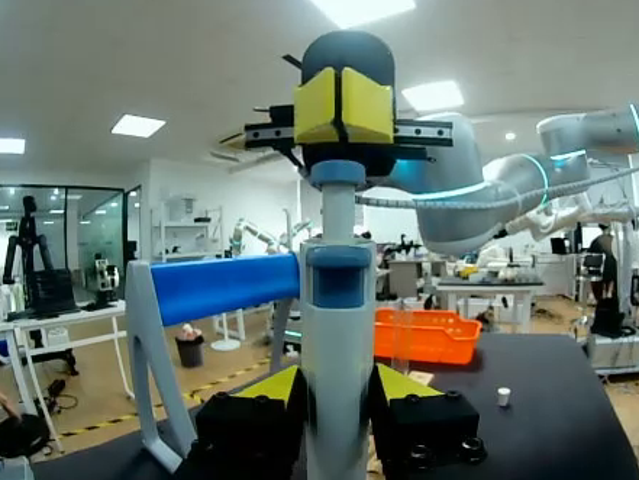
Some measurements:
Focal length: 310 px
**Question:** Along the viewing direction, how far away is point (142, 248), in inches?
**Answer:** Estimated at 178.1 inches.

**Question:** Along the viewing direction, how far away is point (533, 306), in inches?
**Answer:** Estimated at 141.0 inches.

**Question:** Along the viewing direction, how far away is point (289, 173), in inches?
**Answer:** Estimated at 237.8 inches.

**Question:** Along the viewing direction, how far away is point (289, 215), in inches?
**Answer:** Estimated at 141.0 inches.

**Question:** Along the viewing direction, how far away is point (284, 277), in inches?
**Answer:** Estimated at 18.4 inches.

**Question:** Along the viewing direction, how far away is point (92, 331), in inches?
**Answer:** Estimated at 120.8 inches.

